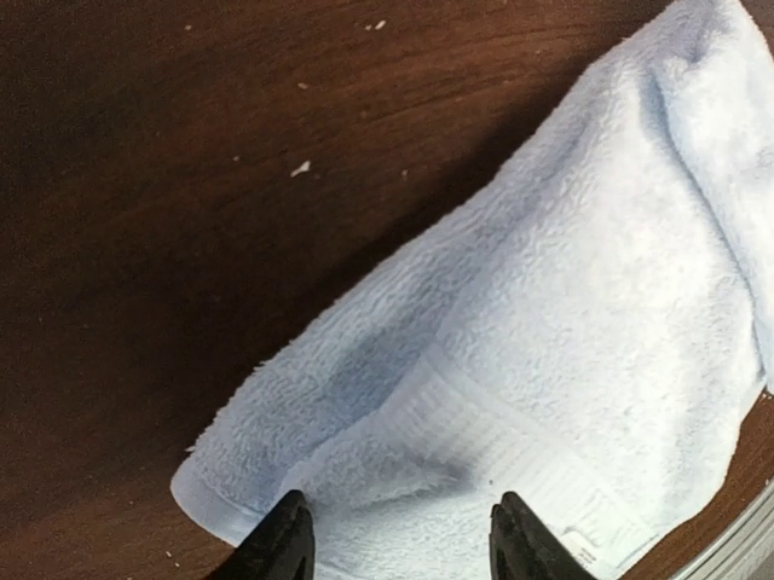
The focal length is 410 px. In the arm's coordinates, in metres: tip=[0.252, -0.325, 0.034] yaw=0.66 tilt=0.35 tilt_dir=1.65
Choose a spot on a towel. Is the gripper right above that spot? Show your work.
Towel: pixel (562, 347)
Spot straight below the gripper: (395, 495)
Error right in the image ≈ 0.049 m
Error up in the image ≈ 0.038 m
Image right, in the arm's axes = (cos(yaw), sin(yaw)) = (cos(0.66), sin(0.66)) = (0.790, 0.613)
Image up, in the arm's axes = (-sin(yaw), cos(yaw)) = (-0.613, 0.790)
Move = error right × image right + error up × image up = 0.049 × (0.790, 0.613) + 0.038 × (-0.613, 0.790) = (0.015, 0.060) m
Goal = tip + move = (0.252, -0.325) + (0.015, 0.060) = (0.267, -0.265) m
Length of the move = √(0.015² + 0.060²) = 0.062 m
Lined up (within 0.02 m)? 0.062 ≥ 0.02, so no
